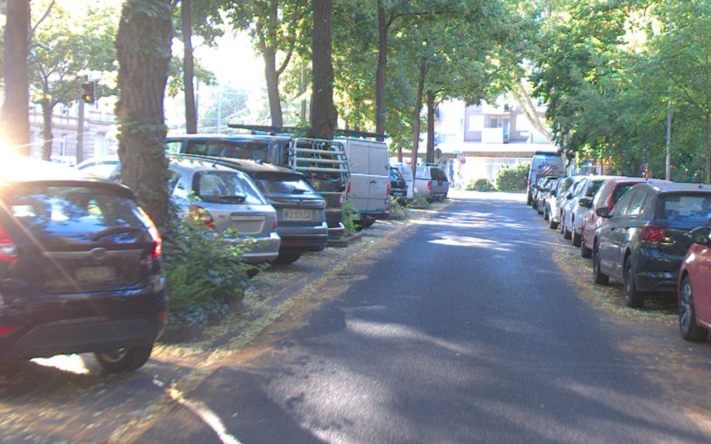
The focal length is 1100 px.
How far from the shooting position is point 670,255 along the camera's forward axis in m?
12.2

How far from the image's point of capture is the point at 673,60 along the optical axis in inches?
1093

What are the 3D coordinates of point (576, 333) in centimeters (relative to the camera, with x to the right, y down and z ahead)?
(212, 102, 1044)

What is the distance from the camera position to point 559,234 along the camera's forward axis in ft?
88.8

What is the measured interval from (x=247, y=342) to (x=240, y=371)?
59.1 inches

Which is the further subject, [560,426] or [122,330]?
[122,330]

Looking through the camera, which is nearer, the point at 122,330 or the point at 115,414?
the point at 115,414

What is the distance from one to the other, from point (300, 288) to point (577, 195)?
1079cm

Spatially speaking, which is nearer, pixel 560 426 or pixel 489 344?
pixel 560 426

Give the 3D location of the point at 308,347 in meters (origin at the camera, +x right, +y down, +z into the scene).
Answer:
(-0.39, 1.03, 9.57)

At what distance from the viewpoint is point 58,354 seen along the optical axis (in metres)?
7.18

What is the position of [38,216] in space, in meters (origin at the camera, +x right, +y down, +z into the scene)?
(-2.37, -0.04, 8.51)

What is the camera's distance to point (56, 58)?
50.9 m

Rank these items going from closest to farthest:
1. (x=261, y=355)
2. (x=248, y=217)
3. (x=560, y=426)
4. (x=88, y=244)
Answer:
(x=560, y=426)
(x=88, y=244)
(x=261, y=355)
(x=248, y=217)

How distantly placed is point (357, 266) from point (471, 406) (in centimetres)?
1046

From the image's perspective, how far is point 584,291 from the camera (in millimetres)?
14122

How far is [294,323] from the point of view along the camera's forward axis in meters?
11.1

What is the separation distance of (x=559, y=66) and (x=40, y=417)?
48142mm

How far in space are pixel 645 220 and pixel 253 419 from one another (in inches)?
281

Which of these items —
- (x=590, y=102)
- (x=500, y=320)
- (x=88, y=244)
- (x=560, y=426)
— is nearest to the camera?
(x=560, y=426)

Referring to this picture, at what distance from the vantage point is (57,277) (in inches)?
283

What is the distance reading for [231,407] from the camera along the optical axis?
23.5 feet

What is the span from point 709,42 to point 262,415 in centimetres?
2683
